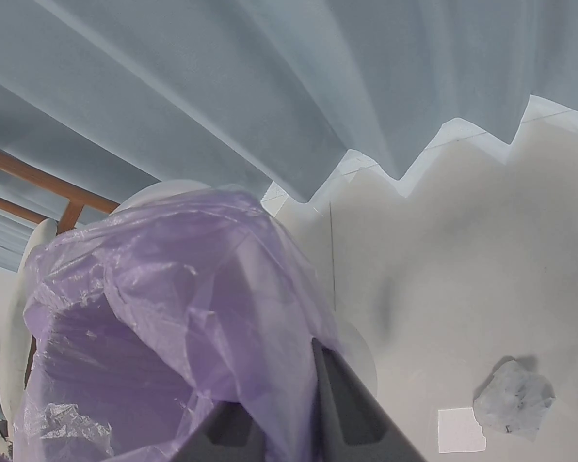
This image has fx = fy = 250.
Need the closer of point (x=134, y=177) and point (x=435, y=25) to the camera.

Point (x=435, y=25) is closer.

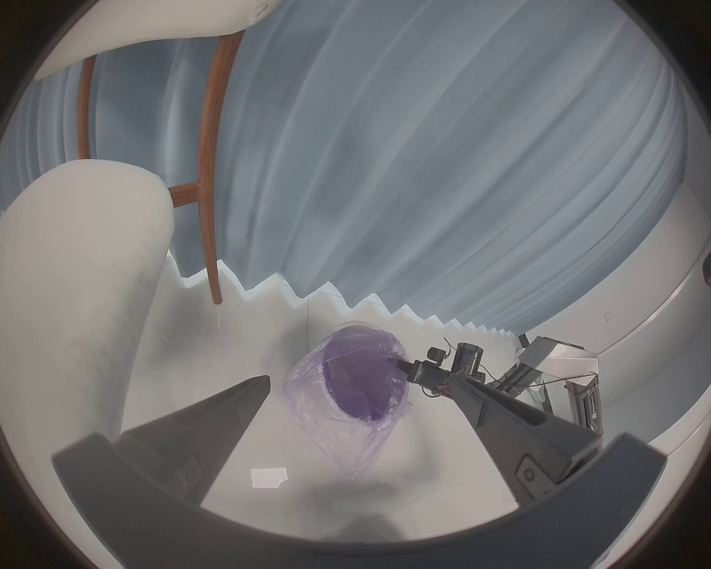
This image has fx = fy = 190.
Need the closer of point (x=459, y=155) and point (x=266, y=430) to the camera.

Point (x=459, y=155) is closer.

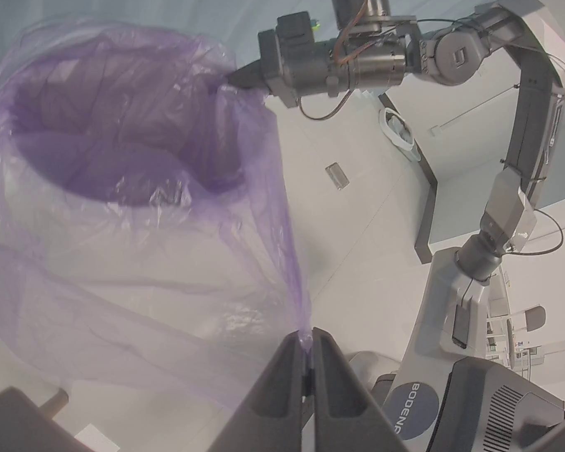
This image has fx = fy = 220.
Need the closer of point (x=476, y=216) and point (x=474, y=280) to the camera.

Point (x=474, y=280) is closer.

